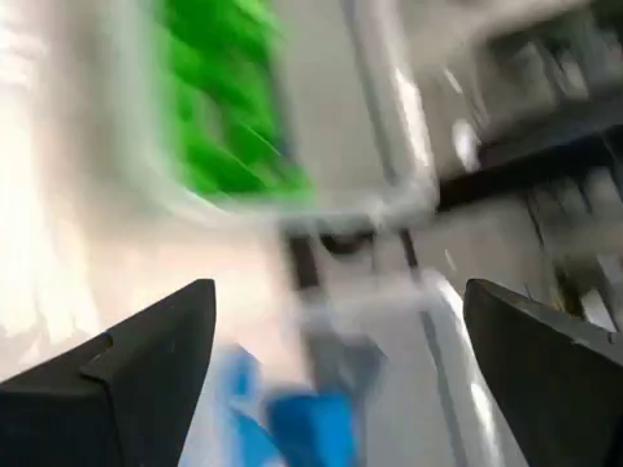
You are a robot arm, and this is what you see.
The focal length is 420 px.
- Camera distance of the point at (x=522, y=380)?
- Somewhere near 8.5 cm.
- How far away does the point at (x=39, y=112) sit from the point where this was shot?
- Depth: 28.3 cm.
- Could you tell me how far apart the point at (x=123, y=330) and the point at (x=251, y=143) really are?
- approx 27.3 cm
- Checking: how far is the point at (x=453, y=319) from my camera right now?
- I'd estimate 27.1 cm.
- What's the distance from my viewpoint to the point at (x=251, y=143)?
- It's about 33.3 cm away.
